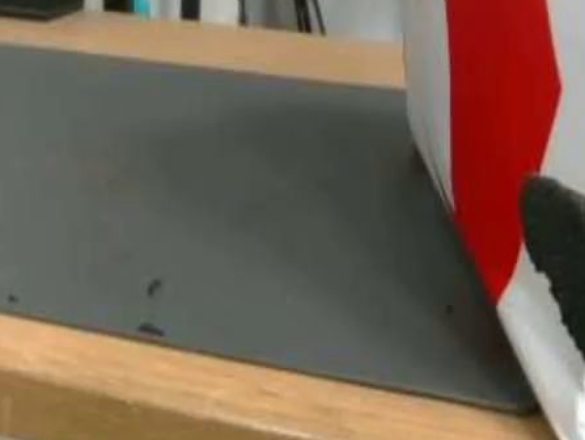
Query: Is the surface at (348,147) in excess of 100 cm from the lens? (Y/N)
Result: N
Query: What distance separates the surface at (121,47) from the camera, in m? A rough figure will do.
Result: About 0.66 m from the camera.
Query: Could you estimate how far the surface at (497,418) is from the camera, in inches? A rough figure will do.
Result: Its depth is about 10 in.
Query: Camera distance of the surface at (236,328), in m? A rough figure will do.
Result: 0.27 m from the camera.
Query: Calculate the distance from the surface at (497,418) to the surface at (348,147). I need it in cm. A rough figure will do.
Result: It comes to 23 cm.
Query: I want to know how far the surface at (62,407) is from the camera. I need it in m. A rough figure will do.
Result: Roughly 0.24 m.
